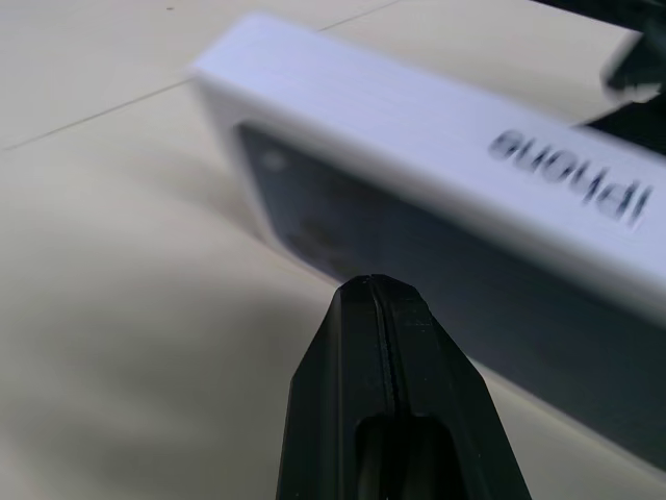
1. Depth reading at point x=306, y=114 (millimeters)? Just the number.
93
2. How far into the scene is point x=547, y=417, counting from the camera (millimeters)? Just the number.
136
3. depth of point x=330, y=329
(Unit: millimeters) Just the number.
76
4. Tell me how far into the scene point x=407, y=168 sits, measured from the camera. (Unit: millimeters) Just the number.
86
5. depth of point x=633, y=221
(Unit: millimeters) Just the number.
74
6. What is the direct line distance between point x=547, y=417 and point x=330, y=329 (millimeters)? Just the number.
102
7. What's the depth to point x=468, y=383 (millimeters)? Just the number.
64
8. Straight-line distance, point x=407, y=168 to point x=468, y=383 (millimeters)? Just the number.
44
